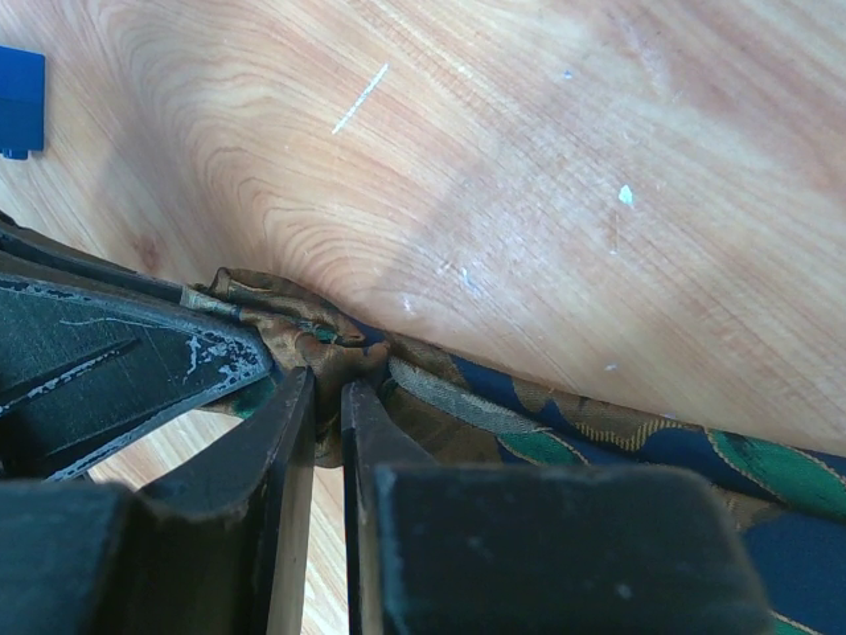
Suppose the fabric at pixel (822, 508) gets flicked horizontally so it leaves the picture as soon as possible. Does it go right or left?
right
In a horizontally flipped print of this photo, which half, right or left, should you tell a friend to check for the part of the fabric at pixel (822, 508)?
left
